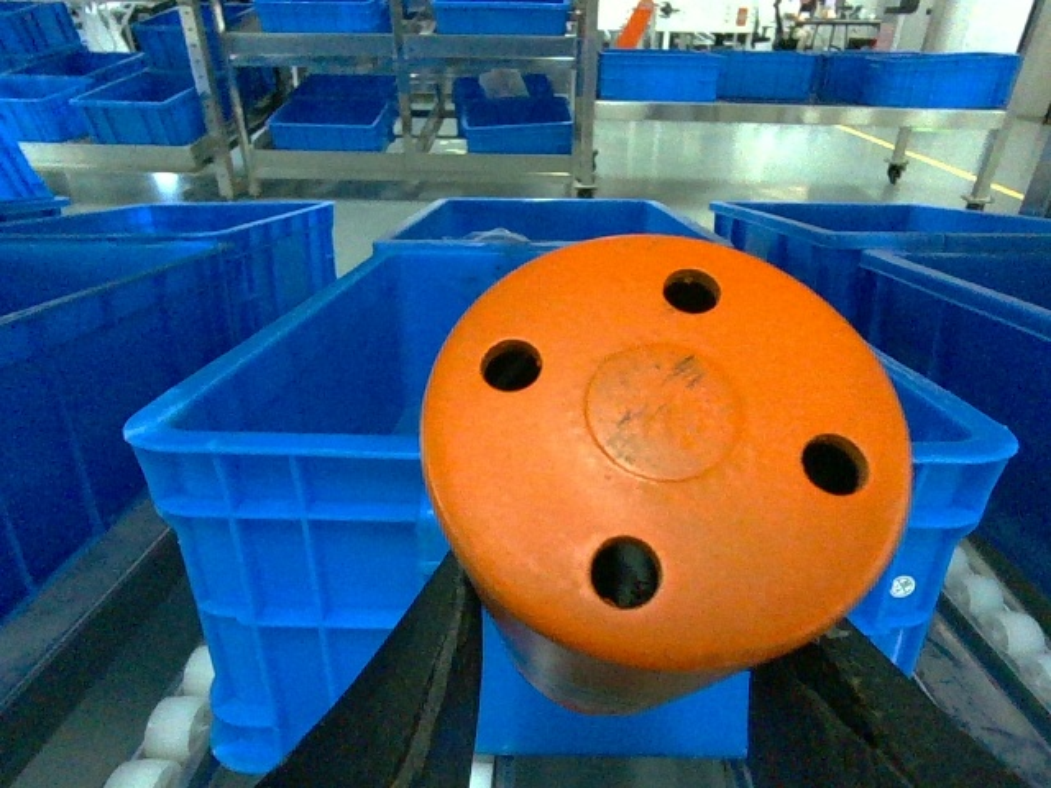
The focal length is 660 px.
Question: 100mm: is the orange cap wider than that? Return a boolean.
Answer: False

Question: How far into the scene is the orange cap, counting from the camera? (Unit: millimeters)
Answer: 62mm

